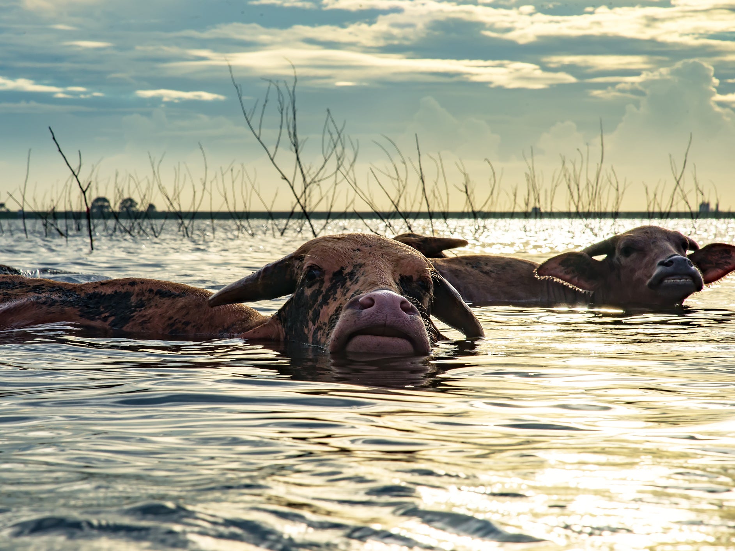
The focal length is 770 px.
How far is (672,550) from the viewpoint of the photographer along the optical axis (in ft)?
5.78

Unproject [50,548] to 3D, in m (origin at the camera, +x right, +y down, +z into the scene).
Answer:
(-0.72, 0.62, 1.74)

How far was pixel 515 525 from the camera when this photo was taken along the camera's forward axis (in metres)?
1.90

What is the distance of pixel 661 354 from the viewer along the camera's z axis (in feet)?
17.4

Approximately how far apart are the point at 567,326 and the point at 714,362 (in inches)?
100

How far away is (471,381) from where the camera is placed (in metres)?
4.15

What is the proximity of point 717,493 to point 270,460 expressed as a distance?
1325 mm

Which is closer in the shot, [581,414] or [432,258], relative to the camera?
[581,414]

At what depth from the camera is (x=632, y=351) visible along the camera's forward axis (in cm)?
553

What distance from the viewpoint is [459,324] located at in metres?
6.00

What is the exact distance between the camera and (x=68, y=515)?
6.31ft

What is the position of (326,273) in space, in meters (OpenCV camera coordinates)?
(-0.28, -0.01, 5.32)

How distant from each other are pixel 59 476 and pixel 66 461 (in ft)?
0.58

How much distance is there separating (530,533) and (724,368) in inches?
130

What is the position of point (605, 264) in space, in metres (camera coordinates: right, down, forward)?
(3.21, -0.16, 10.41)

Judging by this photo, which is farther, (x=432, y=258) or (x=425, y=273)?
(x=432, y=258)

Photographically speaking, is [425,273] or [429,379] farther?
[425,273]

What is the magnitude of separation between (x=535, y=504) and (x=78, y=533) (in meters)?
1.15

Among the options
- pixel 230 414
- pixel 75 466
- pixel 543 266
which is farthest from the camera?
pixel 543 266

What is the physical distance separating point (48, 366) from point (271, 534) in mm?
3101

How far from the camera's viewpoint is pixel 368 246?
5492mm

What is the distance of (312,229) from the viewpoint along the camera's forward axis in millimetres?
14219

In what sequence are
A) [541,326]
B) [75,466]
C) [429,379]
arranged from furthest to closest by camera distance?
[541,326], [429,379], [75,466]
